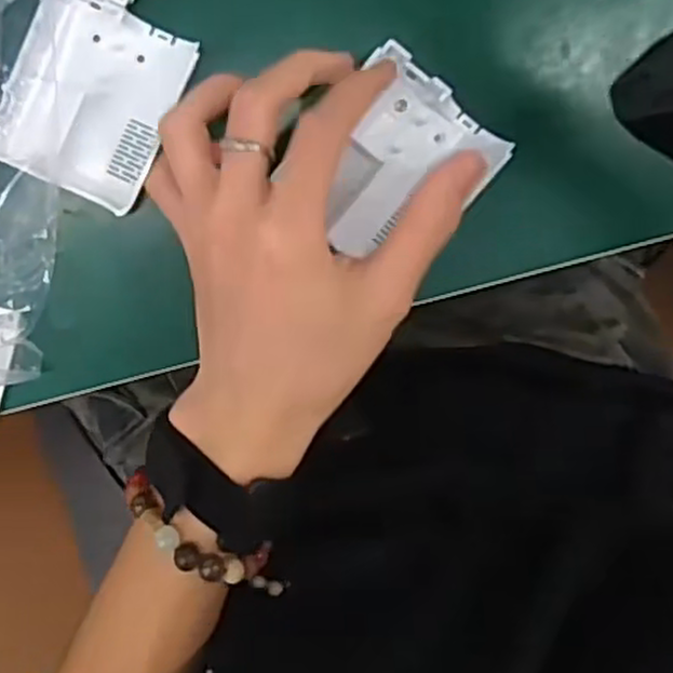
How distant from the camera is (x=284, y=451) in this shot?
11.56 inches

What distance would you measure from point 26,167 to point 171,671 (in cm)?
20.8

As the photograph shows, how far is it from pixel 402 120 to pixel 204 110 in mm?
90

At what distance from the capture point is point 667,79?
25.6cm

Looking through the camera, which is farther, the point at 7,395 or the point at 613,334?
the point at 613,334

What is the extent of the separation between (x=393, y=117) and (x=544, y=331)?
0.231 meters

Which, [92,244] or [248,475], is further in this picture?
[92,244]

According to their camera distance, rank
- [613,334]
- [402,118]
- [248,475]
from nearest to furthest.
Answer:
1. [248,475]
2. [402,118]
3. [613,334]

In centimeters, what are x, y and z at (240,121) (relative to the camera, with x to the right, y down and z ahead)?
(-3.5, -7.8, 27.4)

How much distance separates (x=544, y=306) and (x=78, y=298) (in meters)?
0.304

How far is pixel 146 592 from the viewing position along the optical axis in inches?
12.50

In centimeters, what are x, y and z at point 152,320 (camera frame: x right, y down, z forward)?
(-8.6, -0.8, 35.5)

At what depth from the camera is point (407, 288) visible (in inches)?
11.25

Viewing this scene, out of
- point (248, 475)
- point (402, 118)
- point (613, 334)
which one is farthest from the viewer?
point (613, 334)

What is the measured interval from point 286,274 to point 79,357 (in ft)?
0.440

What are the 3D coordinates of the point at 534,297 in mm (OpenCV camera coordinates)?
(122, -27, 525)

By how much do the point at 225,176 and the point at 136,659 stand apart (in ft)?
0.626

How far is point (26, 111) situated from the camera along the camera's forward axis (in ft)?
0.999

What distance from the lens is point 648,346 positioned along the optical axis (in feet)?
1.789

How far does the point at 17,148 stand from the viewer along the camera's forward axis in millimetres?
307

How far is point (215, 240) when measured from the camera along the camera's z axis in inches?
10.78

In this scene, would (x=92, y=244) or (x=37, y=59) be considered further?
(x=92, y=244)

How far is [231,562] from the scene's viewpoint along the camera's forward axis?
0.992ft
